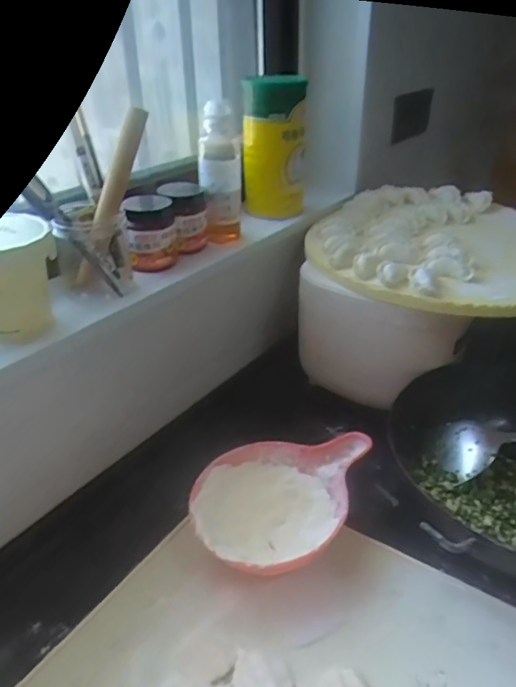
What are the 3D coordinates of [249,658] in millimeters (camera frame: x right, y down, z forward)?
(-8, 291, 500)

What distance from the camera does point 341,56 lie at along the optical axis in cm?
87.5

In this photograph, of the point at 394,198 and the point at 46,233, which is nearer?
the point at 46,233

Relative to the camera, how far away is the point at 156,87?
1044 millimetres

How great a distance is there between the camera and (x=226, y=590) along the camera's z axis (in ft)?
1.836

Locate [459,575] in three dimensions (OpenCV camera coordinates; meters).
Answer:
(0.213, 0.246, 0.572)

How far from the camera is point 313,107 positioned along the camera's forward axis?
999 millimetres

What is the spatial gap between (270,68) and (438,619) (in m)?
0.859

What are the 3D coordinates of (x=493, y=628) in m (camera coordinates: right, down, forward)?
(0.226, 0.273, 0.519)

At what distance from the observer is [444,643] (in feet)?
1.671

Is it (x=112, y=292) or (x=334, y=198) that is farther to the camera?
(x=334, y=198)

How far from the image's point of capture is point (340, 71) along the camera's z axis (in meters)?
0.896

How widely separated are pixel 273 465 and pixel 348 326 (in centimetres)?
23.5

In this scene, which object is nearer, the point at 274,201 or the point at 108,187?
the point at 108,187

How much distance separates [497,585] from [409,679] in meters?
0.145

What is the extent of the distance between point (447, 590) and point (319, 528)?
0.471 ft

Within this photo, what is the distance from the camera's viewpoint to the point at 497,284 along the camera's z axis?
2.404 feet

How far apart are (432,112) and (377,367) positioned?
0.586 m

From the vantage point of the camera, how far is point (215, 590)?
0.561 m

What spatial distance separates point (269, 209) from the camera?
3.073ft

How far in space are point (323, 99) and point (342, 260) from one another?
395 mm

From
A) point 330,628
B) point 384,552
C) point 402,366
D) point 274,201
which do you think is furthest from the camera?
point 274,201

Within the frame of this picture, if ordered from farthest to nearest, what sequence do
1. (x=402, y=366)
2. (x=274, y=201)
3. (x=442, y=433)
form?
1. (x=274, y=201)
2. (x=402, y=366)
3. (x=442, y=433)
